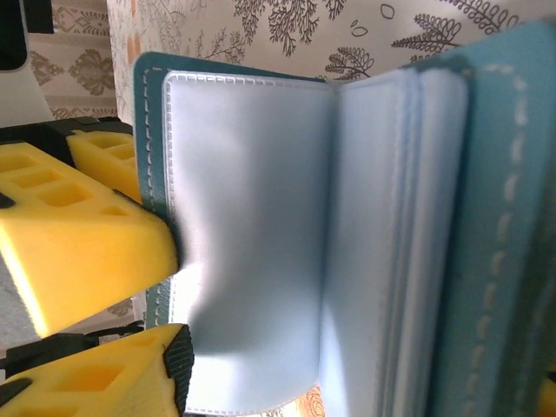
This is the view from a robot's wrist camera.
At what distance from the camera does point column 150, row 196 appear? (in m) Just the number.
0.088
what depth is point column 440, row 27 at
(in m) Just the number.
0.077
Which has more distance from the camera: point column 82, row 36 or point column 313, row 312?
point column 82, row 36
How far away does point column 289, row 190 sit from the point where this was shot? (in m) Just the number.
0.087
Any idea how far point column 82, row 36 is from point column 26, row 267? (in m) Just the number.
0.570
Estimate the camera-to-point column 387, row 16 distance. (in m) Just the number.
0.089
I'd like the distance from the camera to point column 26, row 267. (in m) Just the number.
0.076
